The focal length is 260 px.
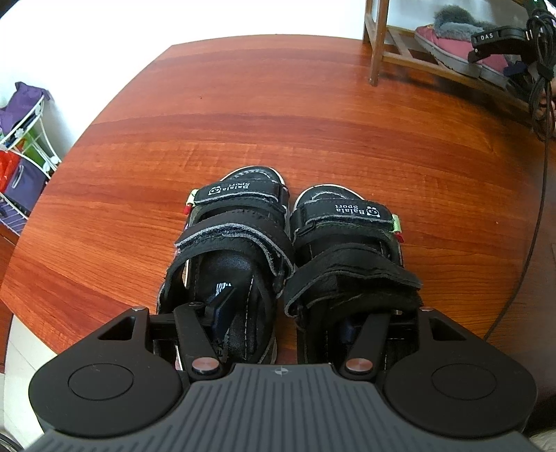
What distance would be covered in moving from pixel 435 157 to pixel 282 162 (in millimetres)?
187

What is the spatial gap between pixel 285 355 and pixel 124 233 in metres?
0.201

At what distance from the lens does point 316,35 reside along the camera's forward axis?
1.538ft

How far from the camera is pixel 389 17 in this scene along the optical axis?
388 mm

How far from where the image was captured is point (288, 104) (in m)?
0.326

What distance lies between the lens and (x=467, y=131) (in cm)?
29.7

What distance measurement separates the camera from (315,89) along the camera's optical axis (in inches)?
13.55

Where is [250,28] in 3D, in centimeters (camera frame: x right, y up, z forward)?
(-8.2, 47.9, 48.0)

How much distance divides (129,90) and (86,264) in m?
0.381

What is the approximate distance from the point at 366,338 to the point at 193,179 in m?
0.246

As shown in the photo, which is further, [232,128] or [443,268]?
[232,128]

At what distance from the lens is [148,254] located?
226 mm

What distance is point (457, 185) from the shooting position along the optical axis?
248 mm

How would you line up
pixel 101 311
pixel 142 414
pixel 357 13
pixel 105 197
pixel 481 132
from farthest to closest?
pixel 357 13 > pixel 481 132 > pixel 105 197 > pixel 101 311 > pixel 142 414

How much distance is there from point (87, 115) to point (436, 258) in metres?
1.188

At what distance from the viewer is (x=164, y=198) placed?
0.257 meters

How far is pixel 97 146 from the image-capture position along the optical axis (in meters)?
0.321

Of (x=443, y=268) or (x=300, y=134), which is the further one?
(x=300, y=134)

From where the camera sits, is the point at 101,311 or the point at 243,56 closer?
the point at 101,311

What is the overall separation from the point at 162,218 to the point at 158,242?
0.089ft

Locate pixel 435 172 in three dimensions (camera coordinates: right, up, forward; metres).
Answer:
(0.175, 0.066, 0.259)

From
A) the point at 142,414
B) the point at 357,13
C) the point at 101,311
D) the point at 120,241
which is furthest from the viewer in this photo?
the point at 357,13

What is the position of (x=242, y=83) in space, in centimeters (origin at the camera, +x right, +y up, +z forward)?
(-6.7, 23.4, 36.5)
